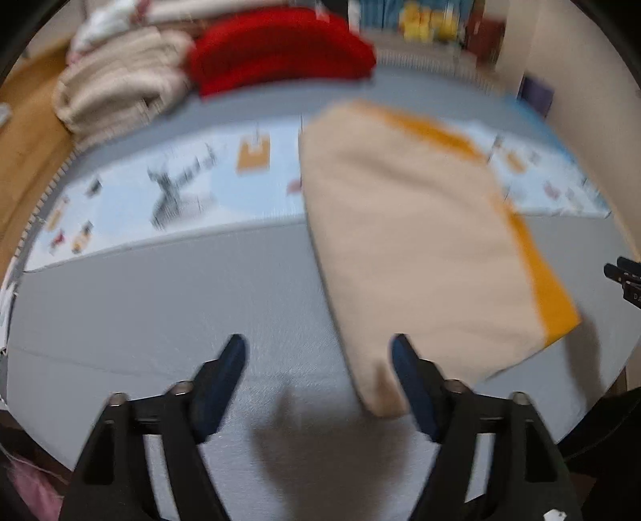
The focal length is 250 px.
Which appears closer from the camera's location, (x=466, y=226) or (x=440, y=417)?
(x=440, y=417)

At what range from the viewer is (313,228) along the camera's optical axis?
0.237m

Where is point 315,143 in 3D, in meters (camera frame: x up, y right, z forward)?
(0.157, -0.004, 0.270)

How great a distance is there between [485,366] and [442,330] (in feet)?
0.186

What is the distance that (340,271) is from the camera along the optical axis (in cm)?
20.4

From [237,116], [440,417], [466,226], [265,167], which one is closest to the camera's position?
[440,417]

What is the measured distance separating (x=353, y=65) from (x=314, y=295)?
2.373ft

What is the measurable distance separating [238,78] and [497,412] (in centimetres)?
84.3

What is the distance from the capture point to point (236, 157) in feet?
1.320

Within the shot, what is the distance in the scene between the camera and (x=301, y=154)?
27.7cm

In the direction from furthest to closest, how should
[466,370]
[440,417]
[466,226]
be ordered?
[466,226] → [466,370] → [440,417]

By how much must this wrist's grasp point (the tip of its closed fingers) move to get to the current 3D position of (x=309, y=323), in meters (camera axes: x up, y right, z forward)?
(-0.017, -0.010, 0.122)

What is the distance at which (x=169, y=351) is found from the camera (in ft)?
0.766

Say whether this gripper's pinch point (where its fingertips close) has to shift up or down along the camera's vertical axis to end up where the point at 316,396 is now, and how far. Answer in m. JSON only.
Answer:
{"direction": "down", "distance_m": 0.083}

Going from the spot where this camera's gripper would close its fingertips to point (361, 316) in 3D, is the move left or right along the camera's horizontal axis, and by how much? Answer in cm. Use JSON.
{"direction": "right", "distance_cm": 3.2}

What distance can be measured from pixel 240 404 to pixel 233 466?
6.9cm

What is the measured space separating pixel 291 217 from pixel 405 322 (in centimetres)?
21.3

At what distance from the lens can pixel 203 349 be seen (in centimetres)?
23.6

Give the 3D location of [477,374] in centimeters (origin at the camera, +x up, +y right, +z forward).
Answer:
(-8.4, 13.1, 16.0)

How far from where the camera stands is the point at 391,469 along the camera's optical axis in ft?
0.573

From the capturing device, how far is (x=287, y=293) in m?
0.269

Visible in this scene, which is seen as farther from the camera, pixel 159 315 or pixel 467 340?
pixel 159 315

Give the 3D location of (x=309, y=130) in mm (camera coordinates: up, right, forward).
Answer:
(185, -12, 284)

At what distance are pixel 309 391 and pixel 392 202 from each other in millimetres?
201

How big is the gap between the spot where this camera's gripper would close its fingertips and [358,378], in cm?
6.4

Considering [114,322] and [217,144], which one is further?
[217,144]

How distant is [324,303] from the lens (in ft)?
0.867
